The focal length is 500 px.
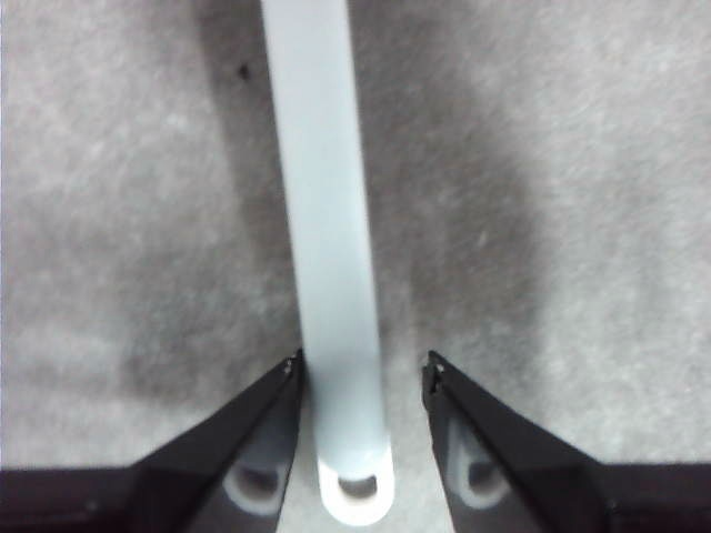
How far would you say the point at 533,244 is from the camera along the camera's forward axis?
139 millimetres

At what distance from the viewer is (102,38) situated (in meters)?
0.129

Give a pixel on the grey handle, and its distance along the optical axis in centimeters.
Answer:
[328,222], 11.6 centimeters

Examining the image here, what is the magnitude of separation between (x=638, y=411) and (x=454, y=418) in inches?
2.88

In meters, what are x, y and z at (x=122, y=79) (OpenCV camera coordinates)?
(-0.061, -0.048, 0.129)

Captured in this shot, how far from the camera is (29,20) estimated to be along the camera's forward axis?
127 mm

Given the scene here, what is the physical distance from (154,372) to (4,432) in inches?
1.56

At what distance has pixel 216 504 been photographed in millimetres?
75

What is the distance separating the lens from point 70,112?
12.8 centimetres

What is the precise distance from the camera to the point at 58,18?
12.8 centimetres

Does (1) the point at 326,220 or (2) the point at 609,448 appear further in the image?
(2) the point at 609,448

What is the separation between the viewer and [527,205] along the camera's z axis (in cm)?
13.9

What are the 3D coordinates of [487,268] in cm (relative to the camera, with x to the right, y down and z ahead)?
(3.4, 0.0, 13.8)

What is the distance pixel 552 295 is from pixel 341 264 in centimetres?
6.2

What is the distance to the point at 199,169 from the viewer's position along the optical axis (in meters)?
0.131

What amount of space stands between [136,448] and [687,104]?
0.176 meters

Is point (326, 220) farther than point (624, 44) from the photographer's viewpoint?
No
